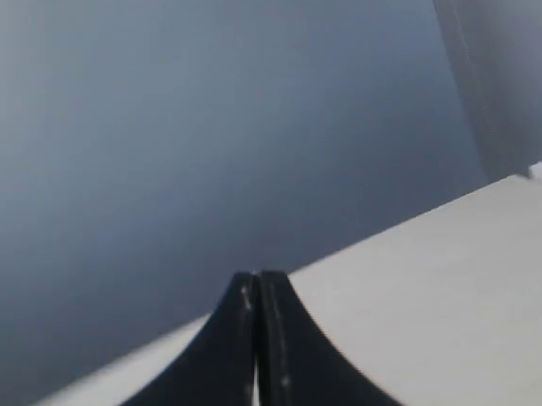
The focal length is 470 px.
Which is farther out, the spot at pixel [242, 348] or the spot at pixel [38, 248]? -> The spot at pixel [38, 248].
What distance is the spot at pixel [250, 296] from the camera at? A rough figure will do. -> Approximately 10 cm.
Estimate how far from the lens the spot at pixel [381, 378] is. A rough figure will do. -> Approximately 45 cm.
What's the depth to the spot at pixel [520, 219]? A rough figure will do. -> Approximately 58 cm.
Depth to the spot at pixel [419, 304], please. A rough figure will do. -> Approximately 52 cm.
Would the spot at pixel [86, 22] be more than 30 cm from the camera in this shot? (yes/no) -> Yes.
